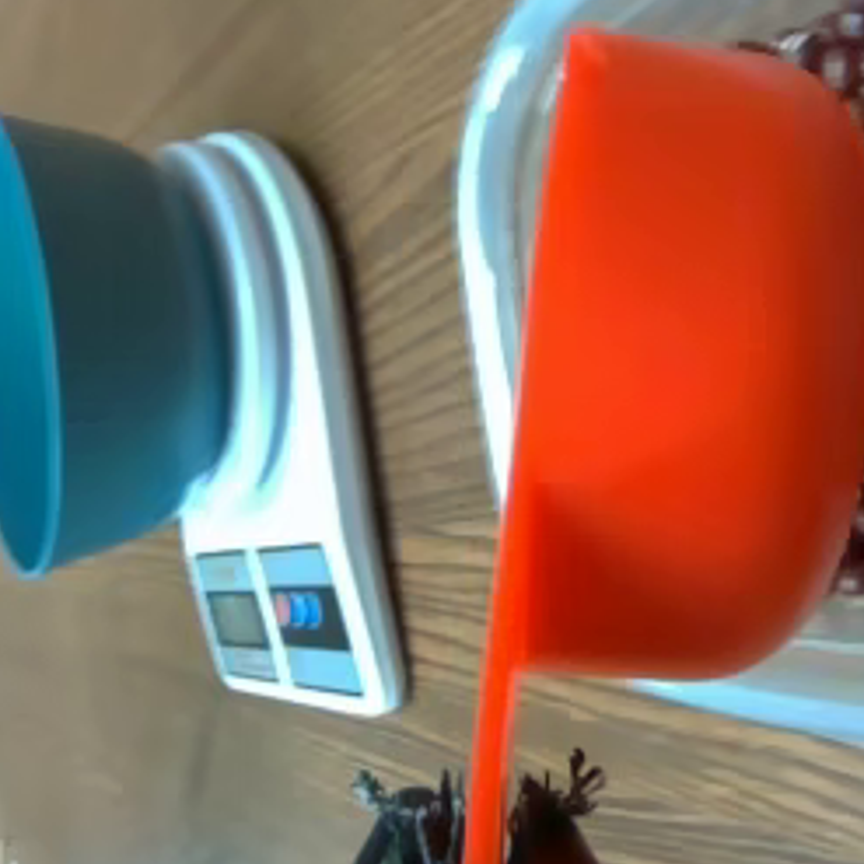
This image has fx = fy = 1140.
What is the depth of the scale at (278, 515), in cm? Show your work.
Real size ≈ 21.2 cm
Opposite edges: (215, 134), (309, 704)
Size in the image = √((309 - 215)² + (704 - 134)²) = 578 px
Depth = focal length × real size / size in the image = 1140 × 21.2 / 578 = 41.8 cm
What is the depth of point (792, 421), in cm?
9.3
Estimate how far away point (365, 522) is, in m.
0.385
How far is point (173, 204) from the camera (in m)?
0.381
